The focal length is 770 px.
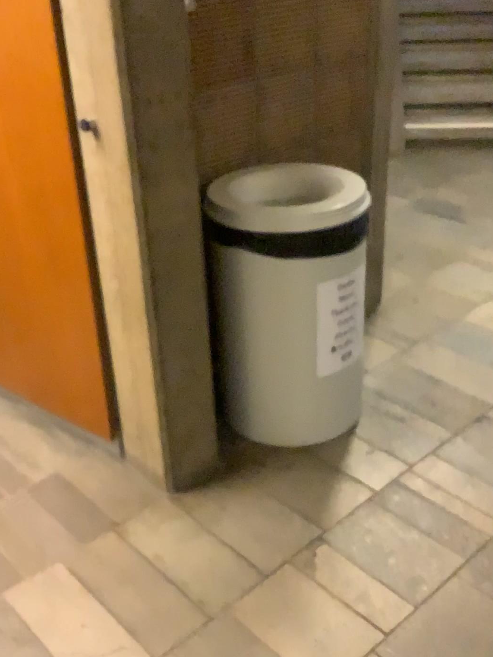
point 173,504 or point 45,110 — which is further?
point 173,504

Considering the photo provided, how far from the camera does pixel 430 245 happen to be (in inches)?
140

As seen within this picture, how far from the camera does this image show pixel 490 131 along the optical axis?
4907mm

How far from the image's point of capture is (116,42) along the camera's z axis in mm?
1576

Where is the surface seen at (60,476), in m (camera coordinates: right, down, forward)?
(-0.53, 0.42, 2.20)

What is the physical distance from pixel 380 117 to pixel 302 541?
4.96 ft

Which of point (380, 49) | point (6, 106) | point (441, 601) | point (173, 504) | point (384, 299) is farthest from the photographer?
point (384, 299)

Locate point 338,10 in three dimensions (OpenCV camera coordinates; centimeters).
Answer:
(29, -100, 237)

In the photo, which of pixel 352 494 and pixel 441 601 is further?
pixel 352 494

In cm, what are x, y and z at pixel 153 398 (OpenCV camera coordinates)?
(-24, 18, 198)

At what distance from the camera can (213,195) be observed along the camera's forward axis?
2200mm

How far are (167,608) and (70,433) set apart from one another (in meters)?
0.75

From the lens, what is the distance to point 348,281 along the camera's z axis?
208 centimetres

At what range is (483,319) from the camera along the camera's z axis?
2902mm

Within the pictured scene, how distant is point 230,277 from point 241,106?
570mm

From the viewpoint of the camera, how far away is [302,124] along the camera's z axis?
8.07ft

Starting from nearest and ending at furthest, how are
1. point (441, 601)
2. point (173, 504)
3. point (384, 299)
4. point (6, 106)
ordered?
point (441, 601)
point (6, 106)
point (173, 504)
point (384, 299)

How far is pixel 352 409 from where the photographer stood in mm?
2341

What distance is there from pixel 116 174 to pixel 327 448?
1.03 metres

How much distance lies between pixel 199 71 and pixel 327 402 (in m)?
1.00

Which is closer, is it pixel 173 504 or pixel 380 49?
pixel 173 504

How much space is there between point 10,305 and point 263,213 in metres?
0.83

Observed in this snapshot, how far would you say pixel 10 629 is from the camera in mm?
1738
